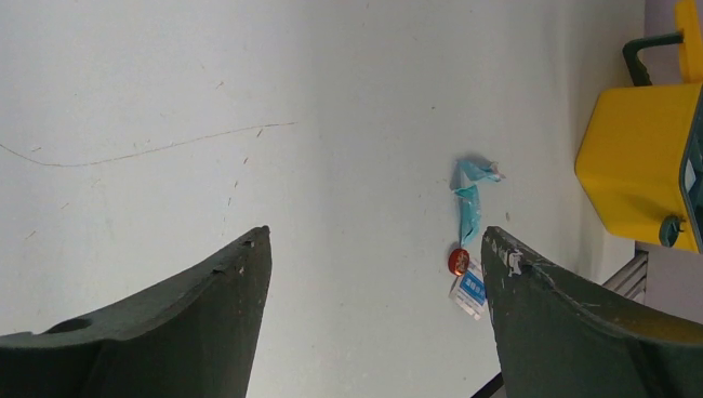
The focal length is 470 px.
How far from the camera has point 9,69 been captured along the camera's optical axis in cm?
20.7

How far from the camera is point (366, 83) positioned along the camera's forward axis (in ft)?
1.12

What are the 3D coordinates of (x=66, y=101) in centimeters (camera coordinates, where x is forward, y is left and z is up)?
(22.3, 13.3, 4.6)

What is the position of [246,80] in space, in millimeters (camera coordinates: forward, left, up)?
(280, 63, 71)

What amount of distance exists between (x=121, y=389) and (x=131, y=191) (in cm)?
20.1

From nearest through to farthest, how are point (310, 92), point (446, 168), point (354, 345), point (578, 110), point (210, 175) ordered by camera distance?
1. point (210, 175)
2. point (310, 92)
3. point (354, 345)
4. point (446, 168)
5. point (578, 110)

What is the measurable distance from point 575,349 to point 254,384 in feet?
0.90

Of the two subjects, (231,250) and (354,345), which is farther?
(354,345)

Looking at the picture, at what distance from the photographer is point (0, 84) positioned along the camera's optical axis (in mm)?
206

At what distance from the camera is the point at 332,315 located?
351 millimetres

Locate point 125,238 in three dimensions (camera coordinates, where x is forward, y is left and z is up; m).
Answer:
(0.249, 0.116, -0.020)

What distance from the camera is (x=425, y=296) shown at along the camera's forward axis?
1.387 feet

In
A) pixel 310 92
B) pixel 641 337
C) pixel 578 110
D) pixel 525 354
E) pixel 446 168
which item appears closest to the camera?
pixel 641 337

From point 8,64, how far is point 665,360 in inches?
9.98

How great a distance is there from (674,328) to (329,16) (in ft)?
0.96

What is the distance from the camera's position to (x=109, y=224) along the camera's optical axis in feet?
0.80

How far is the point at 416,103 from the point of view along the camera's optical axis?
0.38 meters

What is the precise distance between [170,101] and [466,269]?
31.7 centimetres

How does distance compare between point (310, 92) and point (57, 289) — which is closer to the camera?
point (57, 289)

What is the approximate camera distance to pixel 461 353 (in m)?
0.47

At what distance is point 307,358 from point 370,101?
0.19m

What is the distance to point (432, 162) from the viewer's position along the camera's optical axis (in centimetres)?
40.5
